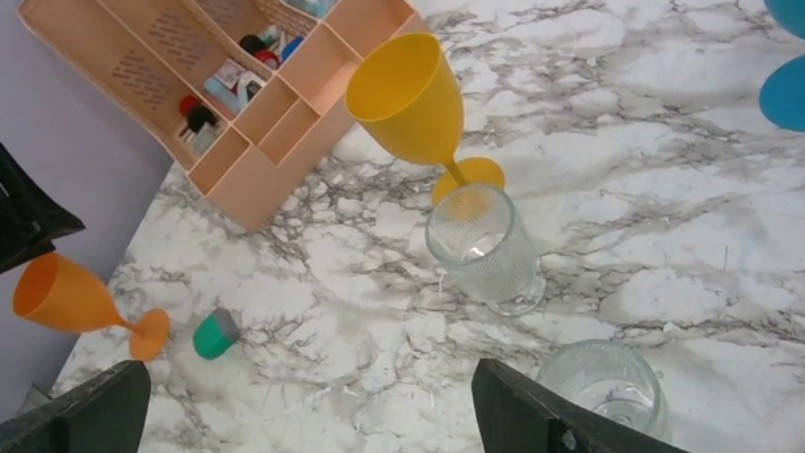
With the gripper as reference, the marble sits to the right.
The forward distance from the fingertips along the gripper's pointing direction to the marble is 0.247 m.
